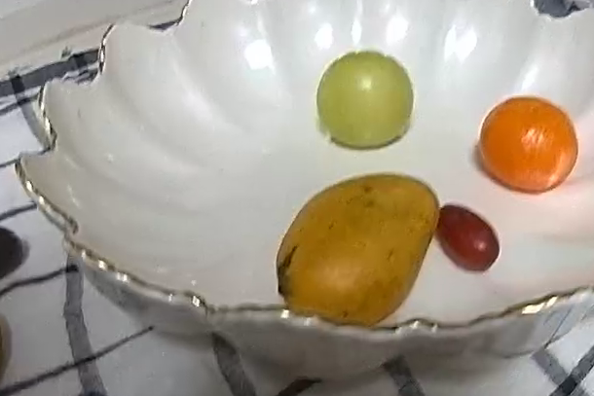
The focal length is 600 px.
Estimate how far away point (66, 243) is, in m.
0.149
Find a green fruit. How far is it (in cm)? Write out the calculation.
Position in the image: (366, 99)
Edges: (315, 100), (414, 100)
Size in the image = 414 − 315 = 99 px
Physical size ≈ 4.8 cm
Depth = focal length × physical size ÷ size in the image = 600 × 4.8 ÷ 99 = 29.1 cm
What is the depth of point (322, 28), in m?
0.334
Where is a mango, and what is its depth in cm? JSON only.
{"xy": [361, 248], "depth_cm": 19.2}
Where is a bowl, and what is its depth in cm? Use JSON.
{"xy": [218, 147], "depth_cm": 29.7}
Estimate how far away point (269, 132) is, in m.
0.310
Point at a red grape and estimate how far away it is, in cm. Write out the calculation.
Position in the image: (468, 235)
Edges: (439, 216), (494, 262)
Size in the image = √((494 − 439)² + (262 − 216)²) = 72 px
Physical size ≈ 2.8 cm
Depth = focal length × physical size ÷ size in the image = 600 × 2.8 ÷ 72 = 23.3 cm
